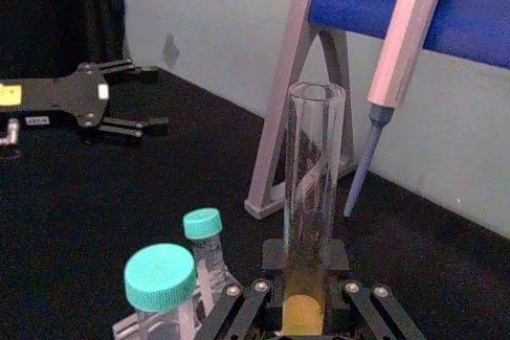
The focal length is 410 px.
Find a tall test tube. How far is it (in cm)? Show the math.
Position in the image: (304, 298)
Opposite edges: (285, 208), (333, 210)
Span in pixels = √((333 - 285)² + (210 - 208)²) = 48 px
Actual span ≈ 1.5 cm
Distance = focal length × actual span / span in pixels = 410 × 1.5 / 48 = 12.8 cm
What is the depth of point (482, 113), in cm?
41.1
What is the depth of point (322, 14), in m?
0.372
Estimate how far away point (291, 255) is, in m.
0.133
